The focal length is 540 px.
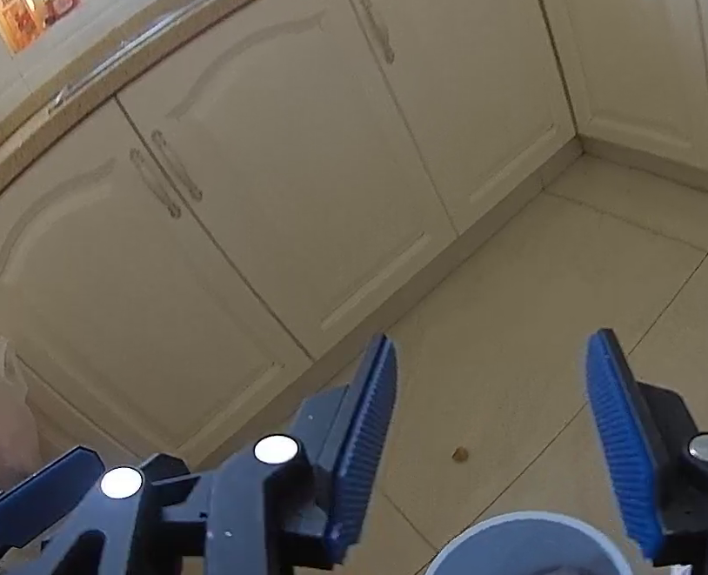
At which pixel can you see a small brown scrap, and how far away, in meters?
(460, 453), 0.943 meters

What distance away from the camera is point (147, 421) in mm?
1023

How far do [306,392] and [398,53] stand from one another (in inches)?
29.03

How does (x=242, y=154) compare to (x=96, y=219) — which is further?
(x=242, y=154)

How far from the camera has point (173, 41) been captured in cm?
75.1

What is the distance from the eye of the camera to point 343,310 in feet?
3.745

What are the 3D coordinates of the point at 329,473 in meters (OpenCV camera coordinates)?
(-0.005, 0.030, 0.085)

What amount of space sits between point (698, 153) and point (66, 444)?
146.6 centimetres

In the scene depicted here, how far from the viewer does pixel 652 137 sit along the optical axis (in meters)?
1.050

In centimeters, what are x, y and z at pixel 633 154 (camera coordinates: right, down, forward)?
(67.6, -32.0, 115.2)

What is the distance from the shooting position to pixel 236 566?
0.063 metres

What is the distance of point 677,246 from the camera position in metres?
0.984

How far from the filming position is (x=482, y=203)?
47.91 inches

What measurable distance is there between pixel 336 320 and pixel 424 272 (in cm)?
23.6

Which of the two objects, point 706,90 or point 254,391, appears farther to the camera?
point 254,391

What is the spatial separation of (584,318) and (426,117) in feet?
1.697

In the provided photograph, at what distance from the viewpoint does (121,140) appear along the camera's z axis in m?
0.784
